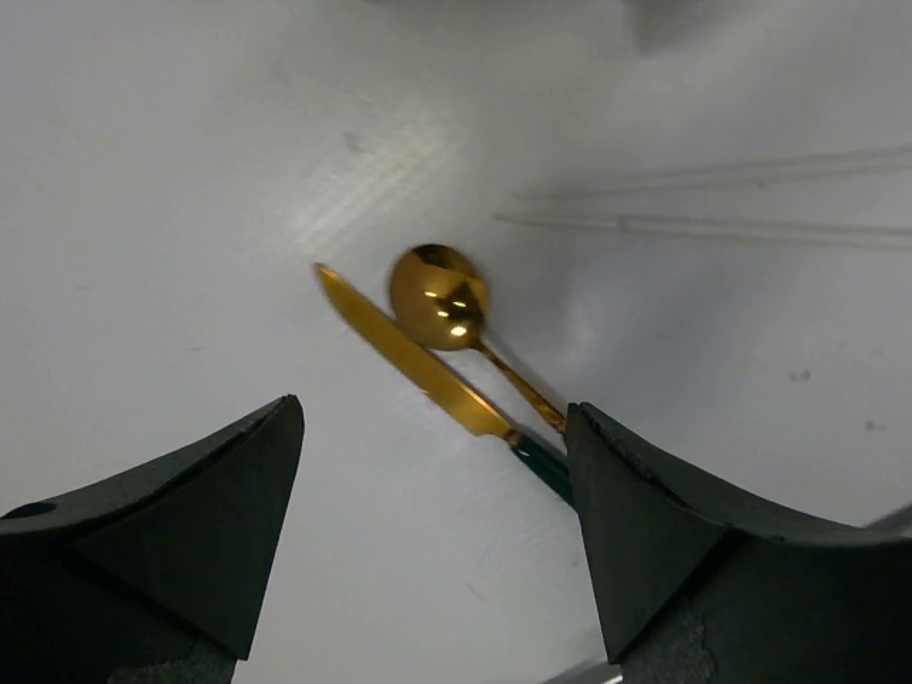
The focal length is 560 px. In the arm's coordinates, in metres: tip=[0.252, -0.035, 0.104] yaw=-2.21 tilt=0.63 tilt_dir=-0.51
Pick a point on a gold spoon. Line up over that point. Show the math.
Gold spoon: at (438, 292)
Spot straight below the gripper: (462, 330)
Gap right in the picture ≈ -0.011 m
Gap up in the picture ≈ 0.016 m
Picture right, in the arm's axes = (cos(yaw), sin(yaw)) = (cos(-2.21), sin(-2.21)) = (-0.597, -0.803)
Picture up, in the arm's axes = (-sin(yaw), cos(yaw)) = (0.803, -0.597)
Move = gap right * picture right + gap up * picture up = -0.011 * (-0.597, -0.803) + 0.016 * (0.803, -0.597) = (0.019, -0.001) m
New position = tip + move = (0.252, -0.035) + (0.019, -0.001) = (0.271, -0.036) m
Length of the move = sqrt(0.019^2 + (-0.001)^2) = 0.019 m
Lined up to begin with (within 0.02 m)? 0.019 < 0.02, so yes
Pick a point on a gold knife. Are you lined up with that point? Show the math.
Gold knife: at (445, 388)
Spot straight below the gripper: (462, 330)
Gap right in the picture ≈ -0.008 m
Gap up in the picture ≈ -0.028 m
Picture right, in the arm's axes = (cos(yaw), sin(yaw)) = (cos(-2.21), sin(-2.21)) = (-0.597, -0.803)
Picture up, in the arm's axes = (-sin(yaw), cos(yaw)) = (0.803, -0.597)
Move = gap right * picture right + gap up * picture up = -0.008 * (-0.597, -0.803) + (-0.028) * (0.803, -0.597) = (-0.018, 0.023) m
New position = tip + move = (0.252, -0.035) + (-0.018, 0.023) = (0.234, -0.012) m
Length of the move = sqrt((-0.018)^2 + 0.023^2) = 0.029 m
Lined up (within 0.02 m)? 0.029 >= 0.02, so no
